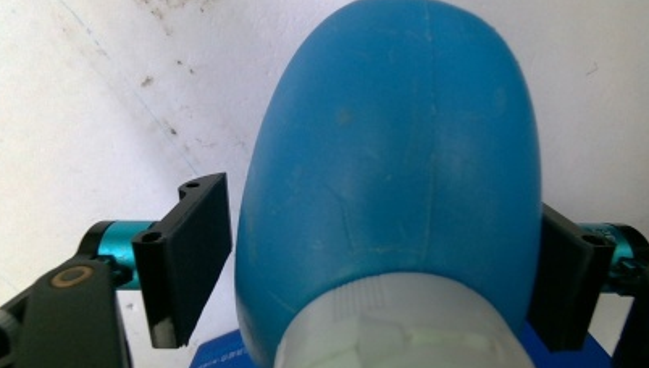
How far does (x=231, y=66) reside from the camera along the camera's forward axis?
0.202 m

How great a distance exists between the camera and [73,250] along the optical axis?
0.247 meters

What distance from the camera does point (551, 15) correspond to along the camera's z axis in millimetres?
191

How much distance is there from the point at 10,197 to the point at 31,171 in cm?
2.8

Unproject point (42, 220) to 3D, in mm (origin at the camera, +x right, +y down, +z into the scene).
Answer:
(-197, 25, 239)

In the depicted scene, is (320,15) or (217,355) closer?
(320,15)

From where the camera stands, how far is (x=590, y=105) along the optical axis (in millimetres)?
208

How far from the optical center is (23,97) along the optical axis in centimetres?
20.9

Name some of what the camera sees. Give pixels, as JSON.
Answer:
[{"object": "blue bottle", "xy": [391, 170]}]

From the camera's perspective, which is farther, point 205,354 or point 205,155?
point 205,354

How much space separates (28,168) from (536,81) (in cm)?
32.3

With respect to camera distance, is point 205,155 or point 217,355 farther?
point 217,355

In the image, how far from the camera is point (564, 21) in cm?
19.2

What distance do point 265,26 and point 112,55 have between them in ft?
0.301

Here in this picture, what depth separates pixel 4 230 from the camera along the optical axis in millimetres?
242

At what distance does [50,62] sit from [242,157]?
12.4 cm

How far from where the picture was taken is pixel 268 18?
0.193 metres

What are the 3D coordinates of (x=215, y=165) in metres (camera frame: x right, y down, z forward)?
(-0.070, -0.012, 0.222)
